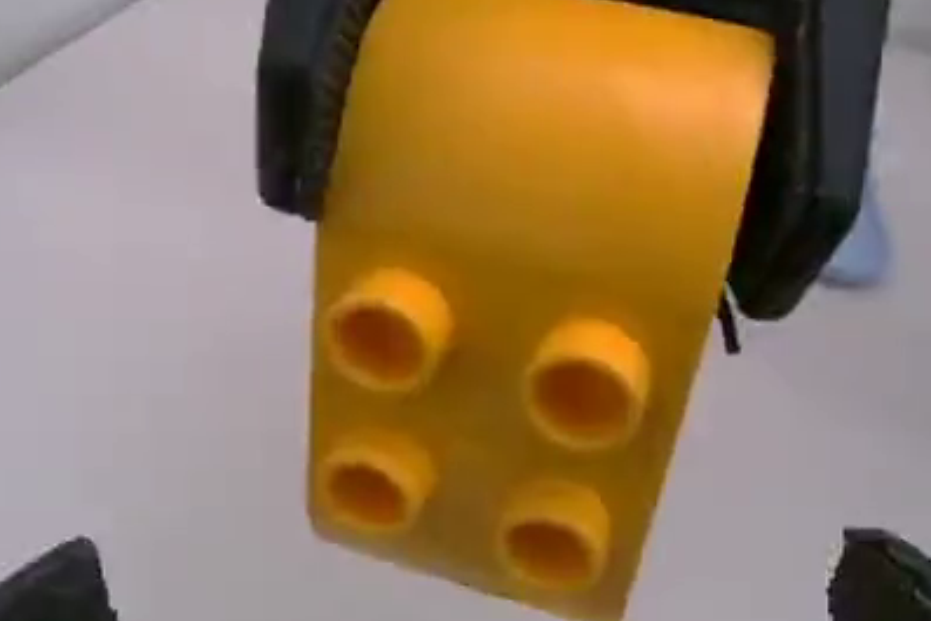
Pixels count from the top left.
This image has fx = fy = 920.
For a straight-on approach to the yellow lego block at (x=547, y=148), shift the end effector 0.5 centimetres right and 5.0 centimetres up.
